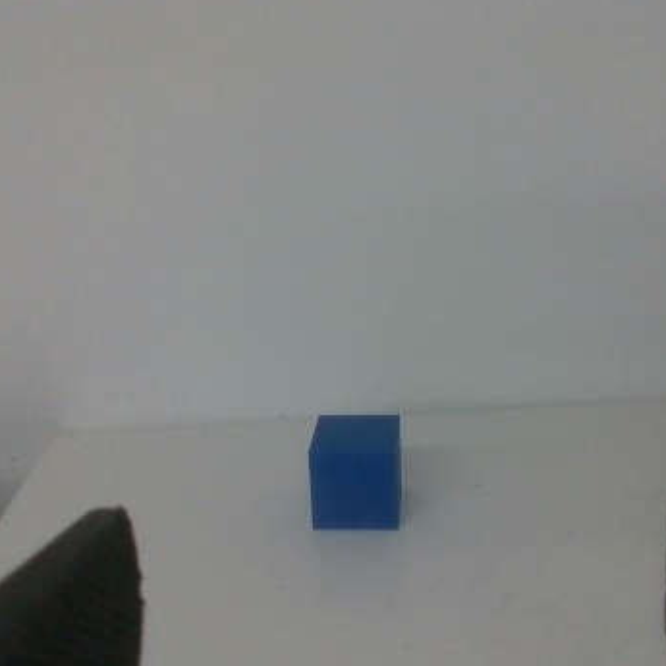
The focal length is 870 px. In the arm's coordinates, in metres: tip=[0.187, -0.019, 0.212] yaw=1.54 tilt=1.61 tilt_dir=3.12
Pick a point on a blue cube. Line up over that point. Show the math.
Blue cube: pixel (356, 471)
Where the gripper would land: below the image
Error right in the image ≈ -0.024 m
Error up in the image ≈ 0.347 m
Image right, in the arm's axes = (cos(yaw), sin(yaw)) = (cos(1.54), sin(1.54)) = (0.031, 1.000)
Image up, in the arm's axes = (-sin(yaw), cos(yaw)) = (-1.000, 0.031)
Move = error right * image right + error up * image up = -0.024 * (0.031, 1.000) + 0.347 * (-1.000, 0.031) = (-0.348, -0.013) m
New position = tip + move = (0.187, -0.019) + (-0.348, -0.013) = (-0.161, -0.032) m
Length of the move = sqrt((-0.348)^2 + (-0.013)^2) = 0.348 m
Already lined up (within 0.02 m)? 0.348 >= 0.02, so no
